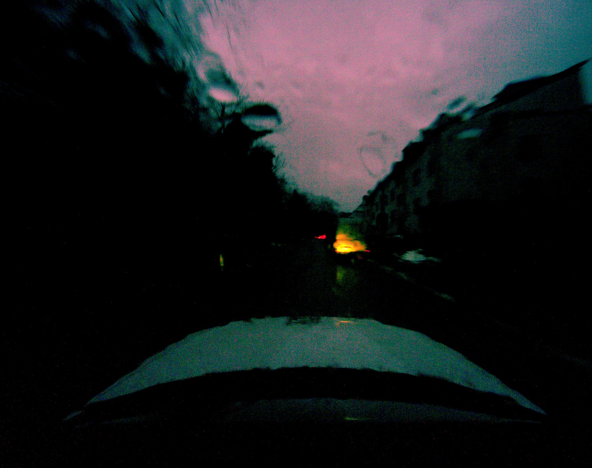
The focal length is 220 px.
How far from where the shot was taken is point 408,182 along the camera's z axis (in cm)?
2356

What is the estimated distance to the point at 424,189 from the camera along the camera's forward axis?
19.7 metres

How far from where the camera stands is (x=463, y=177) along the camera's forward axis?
54.8 feet

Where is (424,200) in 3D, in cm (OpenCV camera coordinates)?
(1109, -279, 1972)

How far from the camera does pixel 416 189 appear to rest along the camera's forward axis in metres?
21.5

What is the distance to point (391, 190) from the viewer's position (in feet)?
99.9

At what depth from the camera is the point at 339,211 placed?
1304 centimetres

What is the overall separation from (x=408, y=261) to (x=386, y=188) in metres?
22.3

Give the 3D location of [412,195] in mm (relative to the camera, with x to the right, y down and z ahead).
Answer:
(11380, -3690, 22455)

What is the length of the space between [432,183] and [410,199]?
4795mm

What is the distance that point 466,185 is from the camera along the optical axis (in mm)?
16594

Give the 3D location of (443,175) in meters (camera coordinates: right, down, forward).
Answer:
(10.92, -4.33, 16.89)

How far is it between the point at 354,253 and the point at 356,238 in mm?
860

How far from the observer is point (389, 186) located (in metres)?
30.1

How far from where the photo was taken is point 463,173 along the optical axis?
54.9 ft
